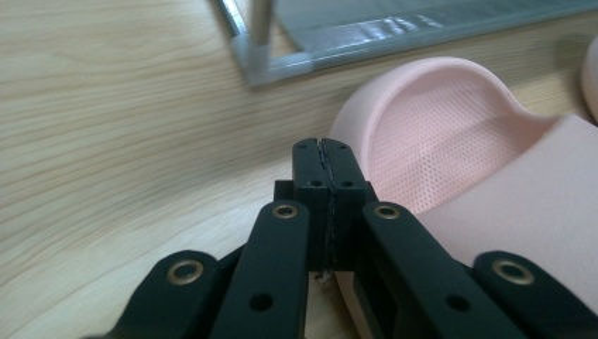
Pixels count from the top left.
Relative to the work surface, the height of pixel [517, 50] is 0 centimetres.
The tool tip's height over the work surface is 3 centimetres.
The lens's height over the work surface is 12 centimetres.
